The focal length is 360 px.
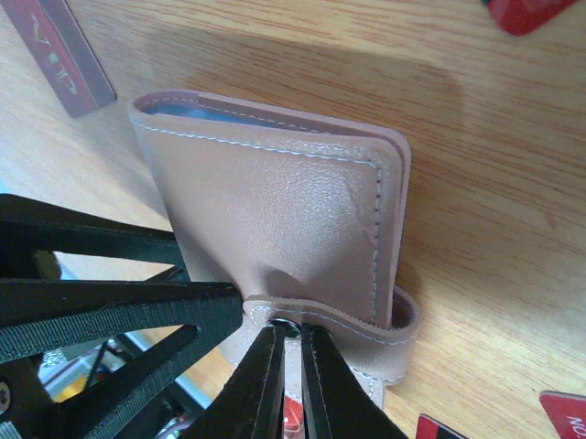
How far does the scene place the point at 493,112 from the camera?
0.055 meters

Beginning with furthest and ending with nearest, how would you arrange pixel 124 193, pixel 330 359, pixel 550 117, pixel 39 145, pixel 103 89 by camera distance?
1. pixel 39 145
2. pixel 124 193
3. pixel 103 89
4. pixel 330 359
5. pixel 550 117

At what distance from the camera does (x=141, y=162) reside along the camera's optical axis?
0.145 m

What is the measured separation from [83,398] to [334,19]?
4.78 inches

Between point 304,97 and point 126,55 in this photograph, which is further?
point 126,55

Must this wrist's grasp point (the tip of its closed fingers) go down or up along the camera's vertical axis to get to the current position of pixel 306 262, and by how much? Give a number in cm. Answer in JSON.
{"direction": "up", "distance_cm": 2.3}

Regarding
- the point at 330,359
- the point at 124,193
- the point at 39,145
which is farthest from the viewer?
the point at 39,145

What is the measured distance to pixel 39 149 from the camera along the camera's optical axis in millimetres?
230

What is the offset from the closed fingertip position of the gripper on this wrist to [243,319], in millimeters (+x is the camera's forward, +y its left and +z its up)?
(21, 16, 1)

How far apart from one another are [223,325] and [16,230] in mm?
73

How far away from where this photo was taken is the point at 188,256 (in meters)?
0.122

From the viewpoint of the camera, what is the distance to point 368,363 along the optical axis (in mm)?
88

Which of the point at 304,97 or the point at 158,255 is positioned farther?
the point at 158,255

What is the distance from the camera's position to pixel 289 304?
91mm

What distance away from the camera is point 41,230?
11.6 cm

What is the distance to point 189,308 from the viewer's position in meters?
0.103

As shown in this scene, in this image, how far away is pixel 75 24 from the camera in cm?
11.7

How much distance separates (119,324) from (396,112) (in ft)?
0.273

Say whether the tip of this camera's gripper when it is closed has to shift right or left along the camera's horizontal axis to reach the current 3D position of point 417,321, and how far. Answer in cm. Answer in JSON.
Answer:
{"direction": "right", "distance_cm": 2.9}

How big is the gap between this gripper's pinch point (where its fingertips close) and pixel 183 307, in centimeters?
3.2

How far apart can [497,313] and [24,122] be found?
26.1 centimetres

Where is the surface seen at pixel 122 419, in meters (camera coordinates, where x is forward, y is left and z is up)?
(0.103, 0.048, -0.058)

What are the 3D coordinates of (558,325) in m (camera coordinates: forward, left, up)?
(0.068, -0.051, -0.021)

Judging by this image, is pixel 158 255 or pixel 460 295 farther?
pixel 158 255

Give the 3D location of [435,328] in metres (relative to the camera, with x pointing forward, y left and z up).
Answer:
(0.090, -0.037, -0.028)
